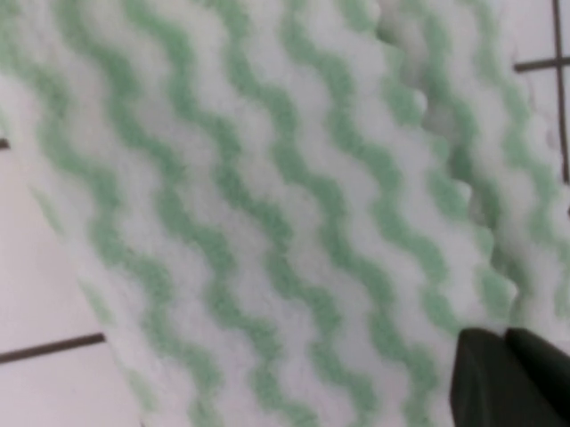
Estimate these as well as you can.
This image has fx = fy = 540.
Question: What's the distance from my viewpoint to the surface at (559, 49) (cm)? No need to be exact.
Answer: 14 centimetres

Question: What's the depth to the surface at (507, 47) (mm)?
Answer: 141 millimetres

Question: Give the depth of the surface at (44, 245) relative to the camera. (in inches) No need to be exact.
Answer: 5 inches

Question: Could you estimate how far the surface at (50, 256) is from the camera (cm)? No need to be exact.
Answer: 12 centimetres

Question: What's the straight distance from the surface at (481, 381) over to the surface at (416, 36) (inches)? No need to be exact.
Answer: 3 inches

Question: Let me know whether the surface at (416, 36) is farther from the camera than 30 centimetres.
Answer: no

